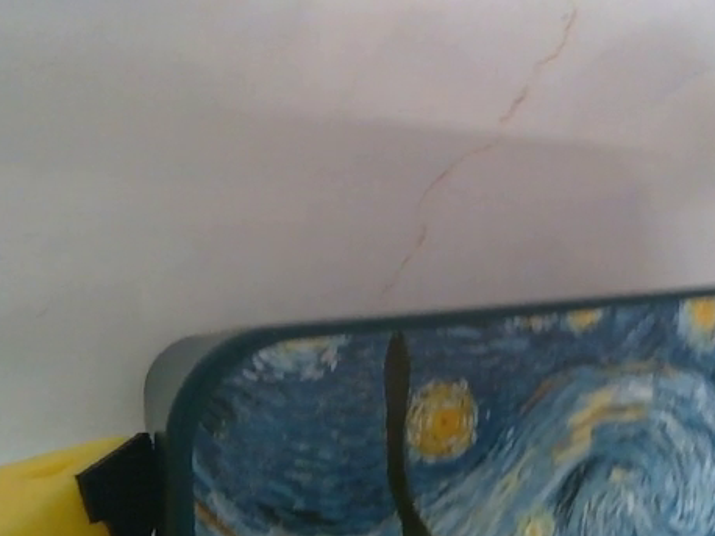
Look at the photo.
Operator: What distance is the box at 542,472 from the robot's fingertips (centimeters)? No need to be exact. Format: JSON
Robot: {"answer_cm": 2}
